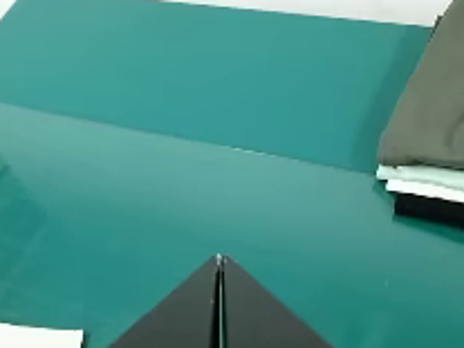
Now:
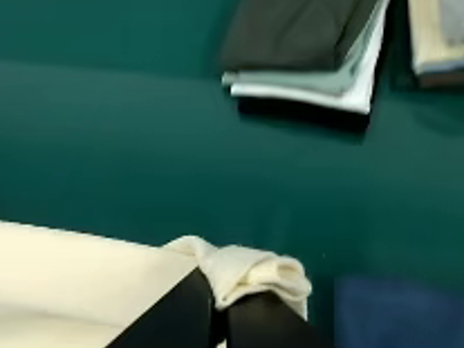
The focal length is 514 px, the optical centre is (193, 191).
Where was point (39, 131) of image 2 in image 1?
[176, 210]
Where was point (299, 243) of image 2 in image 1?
out of view
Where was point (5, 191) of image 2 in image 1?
[133, 270]
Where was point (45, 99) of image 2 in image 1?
[186, 179]
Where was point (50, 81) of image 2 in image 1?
[192, 161]
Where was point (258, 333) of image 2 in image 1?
on the gripper
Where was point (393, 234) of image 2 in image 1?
out of view
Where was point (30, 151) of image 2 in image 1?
[164, 230]
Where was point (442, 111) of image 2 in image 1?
out of view
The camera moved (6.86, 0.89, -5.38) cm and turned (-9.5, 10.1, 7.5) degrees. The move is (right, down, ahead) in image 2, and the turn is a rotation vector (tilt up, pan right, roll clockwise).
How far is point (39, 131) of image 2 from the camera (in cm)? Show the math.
In image 1: (176, 210)
Lens distortion: small
Corrected for the turn = (176, 210) rotated by (9.5, -10.1, -7.5) degrees = (80, 132)
Disparity in x = 80 − 39 = 41 px
Pixels from centre = 80 − 193 = -113 px
Depth = (focal length × move right − pixels from centre × move ahead) ÷ disparity = (514 × 6.86 − (-113) × (-5.38)) ÷ 41 = (3526.04 − 607.94) ÷ 41 = 2918.1 ÷ 41 = 71.2 cm
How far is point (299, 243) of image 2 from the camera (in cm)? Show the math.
In image 1: out of view, so can't triangulate
Estimated depth ≈ 59.6 cm
